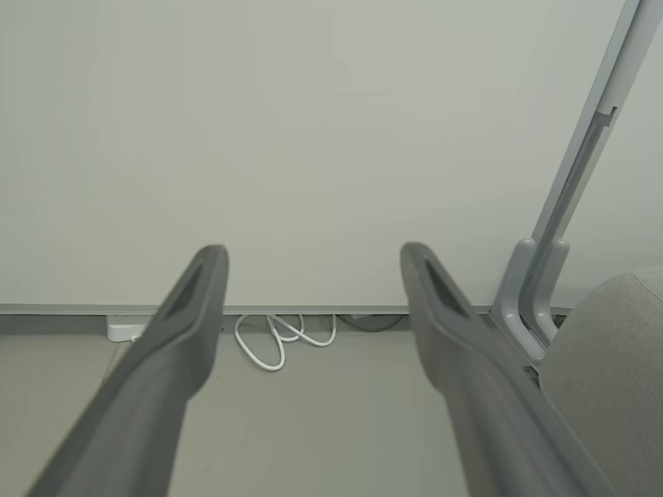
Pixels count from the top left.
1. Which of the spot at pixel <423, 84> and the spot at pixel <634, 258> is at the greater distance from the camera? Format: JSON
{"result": "spot at pixel <634, 258>"}
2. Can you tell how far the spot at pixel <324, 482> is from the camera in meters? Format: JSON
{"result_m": 0.636}
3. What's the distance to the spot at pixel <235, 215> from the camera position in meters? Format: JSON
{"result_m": 0.715}
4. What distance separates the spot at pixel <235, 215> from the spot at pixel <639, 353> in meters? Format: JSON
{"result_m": 0.580}
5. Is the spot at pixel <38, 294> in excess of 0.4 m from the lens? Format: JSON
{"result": true}
